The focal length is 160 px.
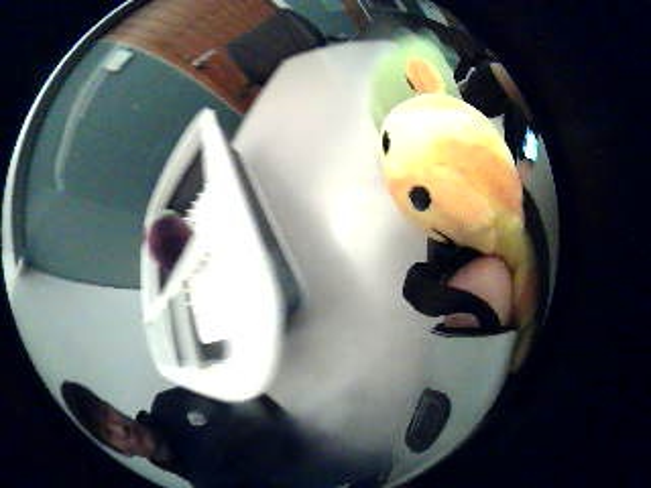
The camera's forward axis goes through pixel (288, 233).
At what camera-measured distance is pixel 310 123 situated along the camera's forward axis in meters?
0.224

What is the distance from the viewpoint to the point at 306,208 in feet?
0.641

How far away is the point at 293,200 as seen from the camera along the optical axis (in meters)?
0.209
